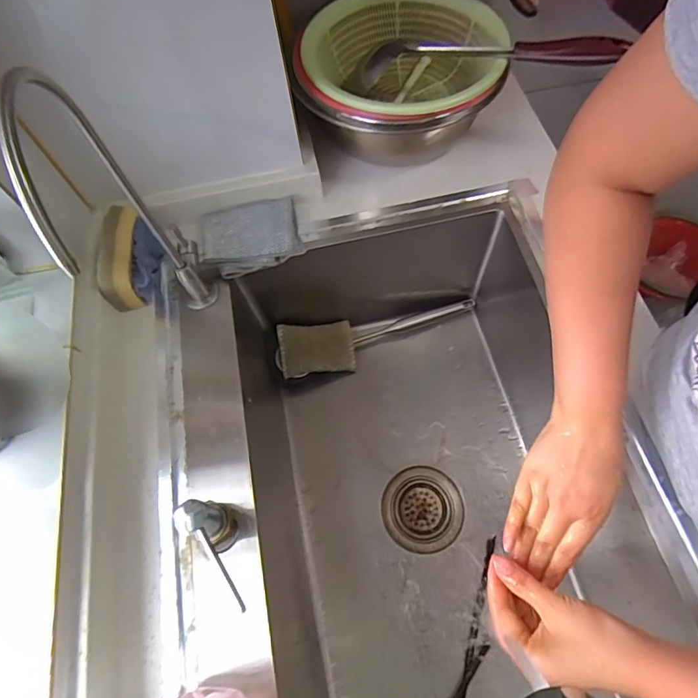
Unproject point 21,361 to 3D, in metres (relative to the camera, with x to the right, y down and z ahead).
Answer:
(-0.296, 0.010, 0.444)

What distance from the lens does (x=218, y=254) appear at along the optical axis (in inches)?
23.11

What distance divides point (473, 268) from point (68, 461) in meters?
0.57

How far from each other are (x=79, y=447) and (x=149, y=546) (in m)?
0.11

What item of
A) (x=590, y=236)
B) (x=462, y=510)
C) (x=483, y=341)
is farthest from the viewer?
(x=483, y=341)

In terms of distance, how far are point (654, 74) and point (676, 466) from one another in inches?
12.39

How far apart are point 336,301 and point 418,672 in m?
0.51

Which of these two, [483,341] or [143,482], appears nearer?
[143,482]

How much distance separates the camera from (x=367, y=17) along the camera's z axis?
0.61 meters

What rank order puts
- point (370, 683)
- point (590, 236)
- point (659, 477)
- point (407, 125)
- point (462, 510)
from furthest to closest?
point (462, 510) → point (370, 683) → point (407, 125) → point (659, 477) → point (590, 236)

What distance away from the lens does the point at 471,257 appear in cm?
69.4

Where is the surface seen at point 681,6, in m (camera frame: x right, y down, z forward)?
(0.172, -0.178, 0.237)

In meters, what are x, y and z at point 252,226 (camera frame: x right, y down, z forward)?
(-0.117, -0.151, 0.584)

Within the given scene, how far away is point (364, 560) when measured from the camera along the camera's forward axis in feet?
2.07

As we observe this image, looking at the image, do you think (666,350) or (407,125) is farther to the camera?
(407,125)

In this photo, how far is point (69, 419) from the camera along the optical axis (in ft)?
1.50

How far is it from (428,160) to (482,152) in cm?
7.7

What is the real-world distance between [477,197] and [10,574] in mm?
656

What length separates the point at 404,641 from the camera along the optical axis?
0.59 m

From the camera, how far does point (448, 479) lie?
66.9 centimetres

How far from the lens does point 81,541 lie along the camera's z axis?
41.8cm

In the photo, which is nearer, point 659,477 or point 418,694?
point 659,477

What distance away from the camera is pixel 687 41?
0.777 ft
